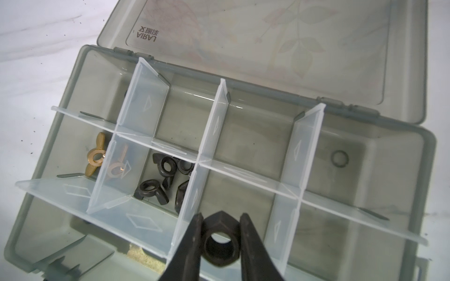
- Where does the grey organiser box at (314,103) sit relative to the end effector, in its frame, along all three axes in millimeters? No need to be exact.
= right 73, up 53, forward 52
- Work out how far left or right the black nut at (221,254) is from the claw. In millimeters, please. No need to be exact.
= right 2
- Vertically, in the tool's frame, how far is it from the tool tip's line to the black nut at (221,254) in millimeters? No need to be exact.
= down 9
